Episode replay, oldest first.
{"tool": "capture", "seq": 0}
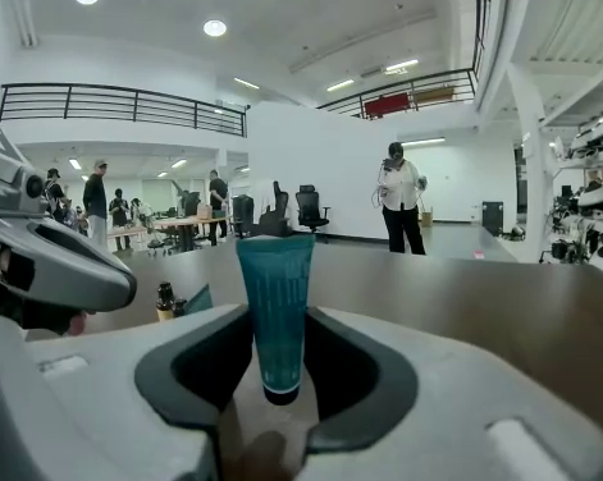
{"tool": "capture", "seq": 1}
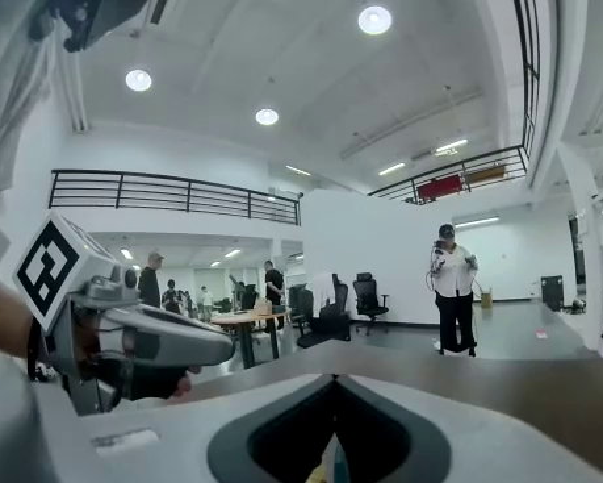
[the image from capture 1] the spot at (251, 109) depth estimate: 517 cm
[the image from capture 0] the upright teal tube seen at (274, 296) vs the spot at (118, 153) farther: The spot at (118, 153)
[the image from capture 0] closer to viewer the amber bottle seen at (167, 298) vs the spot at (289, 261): The spot at (289, 261)
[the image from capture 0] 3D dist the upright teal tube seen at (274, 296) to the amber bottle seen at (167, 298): 19 cm
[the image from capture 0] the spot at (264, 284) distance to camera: 9 cm
